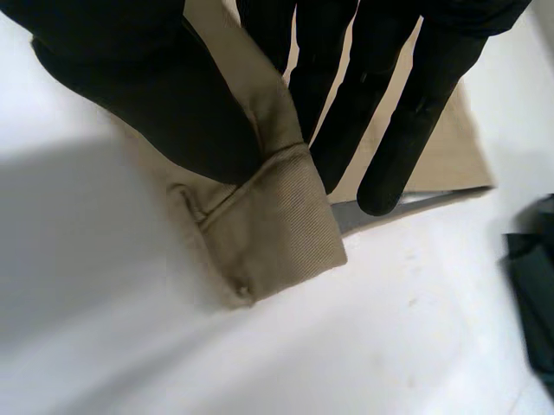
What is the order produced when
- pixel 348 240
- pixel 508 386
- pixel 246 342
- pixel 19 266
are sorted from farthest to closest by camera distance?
pixel 508 386 > pixel 348 240 > pixel 246 342 > pixel 19 266

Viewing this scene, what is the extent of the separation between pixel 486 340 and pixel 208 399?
10.09 inches

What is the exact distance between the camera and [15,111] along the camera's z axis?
0.16m

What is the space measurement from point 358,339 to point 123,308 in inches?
5.91

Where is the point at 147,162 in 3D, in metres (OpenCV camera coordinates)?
(-0.069, -0.023, 0.186)

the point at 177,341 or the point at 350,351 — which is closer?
the point at 177,341

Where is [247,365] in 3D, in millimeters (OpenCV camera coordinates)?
(-15, 88, 186)

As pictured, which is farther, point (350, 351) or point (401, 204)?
point (401, 204)

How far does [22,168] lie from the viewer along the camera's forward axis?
0.518 feet

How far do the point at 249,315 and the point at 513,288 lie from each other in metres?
0.30

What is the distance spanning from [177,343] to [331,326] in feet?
0.32

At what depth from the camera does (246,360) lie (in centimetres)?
18.7

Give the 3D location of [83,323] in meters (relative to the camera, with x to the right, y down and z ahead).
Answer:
(-0.088, 0.055, 0.156)

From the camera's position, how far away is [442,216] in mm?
309

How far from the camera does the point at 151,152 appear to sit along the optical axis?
18.7cm

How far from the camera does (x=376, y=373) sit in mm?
228

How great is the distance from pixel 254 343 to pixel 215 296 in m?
0.04

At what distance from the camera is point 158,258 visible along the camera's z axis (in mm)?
178

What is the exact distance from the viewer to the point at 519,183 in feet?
1.33

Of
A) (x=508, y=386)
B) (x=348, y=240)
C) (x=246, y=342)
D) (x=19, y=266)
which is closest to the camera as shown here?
(x=19, y=266)

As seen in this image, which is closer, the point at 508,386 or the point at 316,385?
the point at 316,385

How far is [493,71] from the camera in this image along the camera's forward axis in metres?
0.44

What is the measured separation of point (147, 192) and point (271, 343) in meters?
0.11
